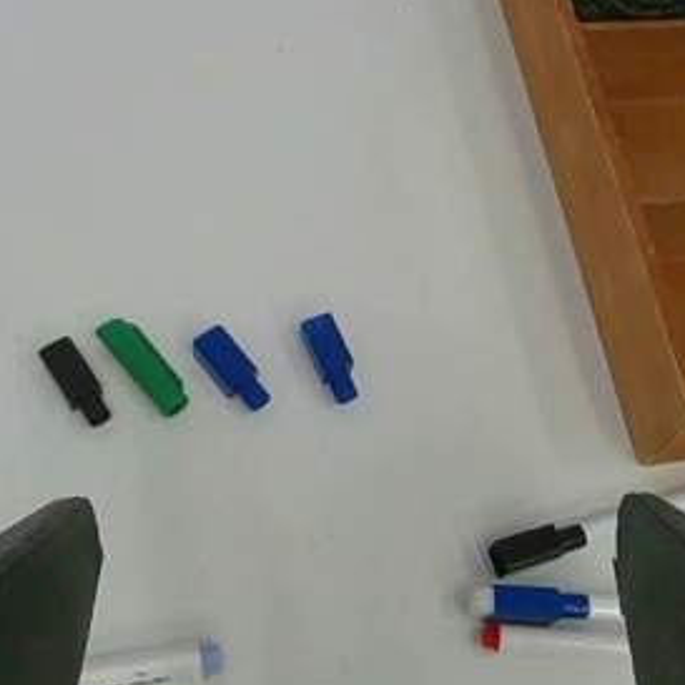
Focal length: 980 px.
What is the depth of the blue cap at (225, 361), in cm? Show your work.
Physical size ≈ 3.4 cm
Edge pixels: (204, 334), (261, 407)
Size in pixels = √((261 − 204)² + (407 − 334)²) = 93 px
Depth = focal length × physical size / size in pixels = 980 × 3.4 / 93 = 35.8 cm
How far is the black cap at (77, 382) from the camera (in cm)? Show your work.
Physical size ≈ 3.5 cm
Edge pixels: (53, 341), (102, 423)
Size in pixels = √((102 − 53)² + (423 − 341)²) = 96 px
Depth = focal length × physical size / size in pixels = 980 × 3.5 / 96 = 35.7 cm
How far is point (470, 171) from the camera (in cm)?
41.6
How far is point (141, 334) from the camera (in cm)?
35.8
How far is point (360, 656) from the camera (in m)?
0.329
